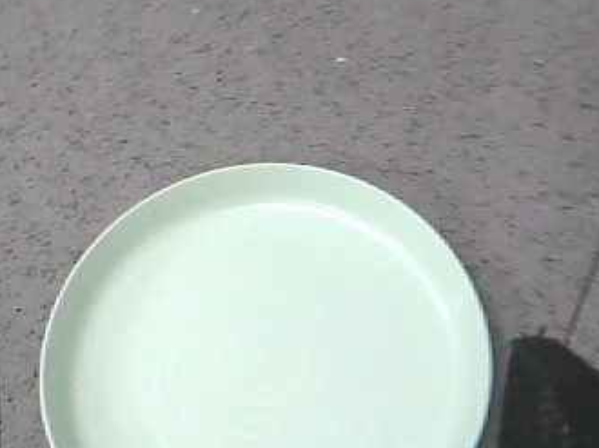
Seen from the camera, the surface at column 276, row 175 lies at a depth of 43 cm.
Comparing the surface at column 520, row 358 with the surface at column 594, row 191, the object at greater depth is the surface at column 594, row 191.
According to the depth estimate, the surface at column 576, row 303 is 40 cm from the camera.
